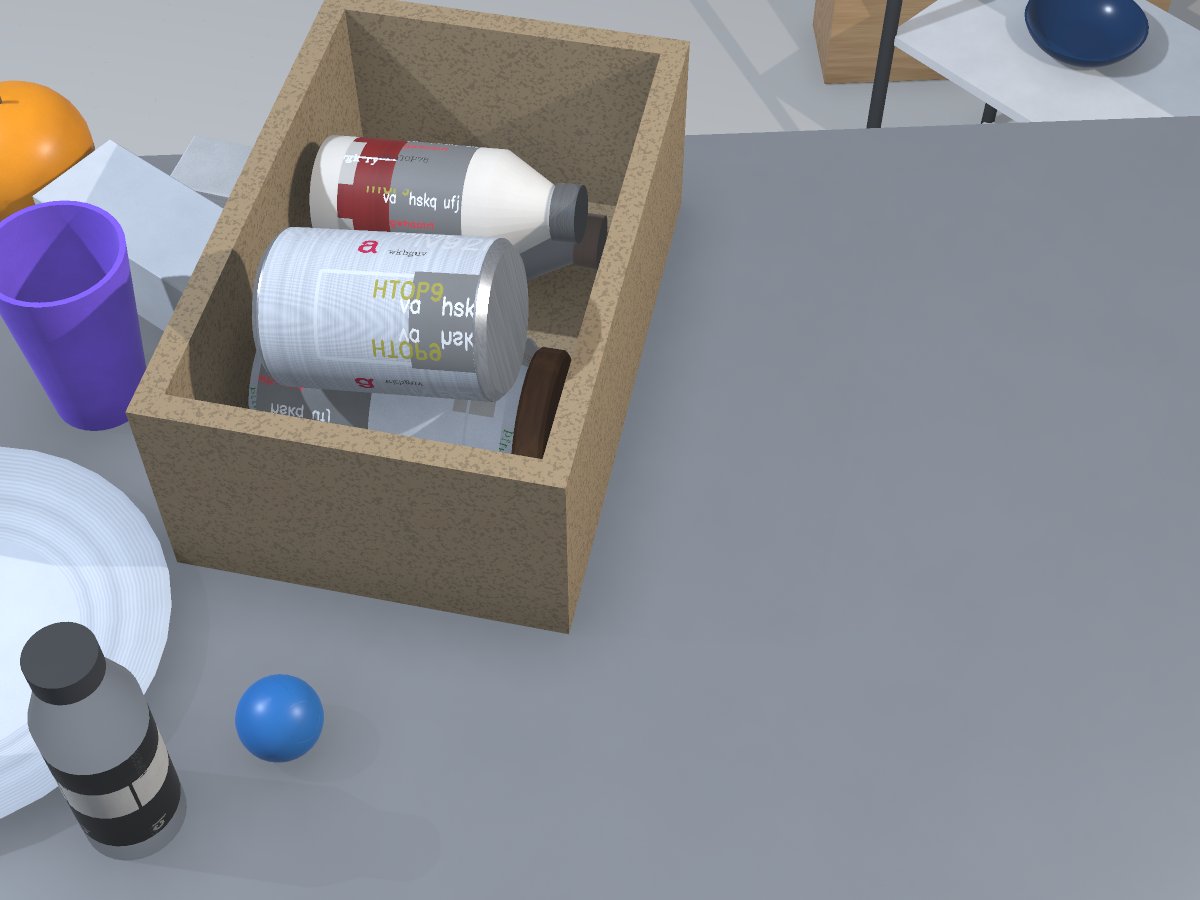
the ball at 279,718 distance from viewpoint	77 centimetres.
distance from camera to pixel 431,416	83 centimetres.
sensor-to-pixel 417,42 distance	95 centimetres.
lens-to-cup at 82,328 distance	85 centimetres.
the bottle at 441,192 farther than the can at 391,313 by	12 centimetres.
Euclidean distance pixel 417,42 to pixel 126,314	22 centimetres.
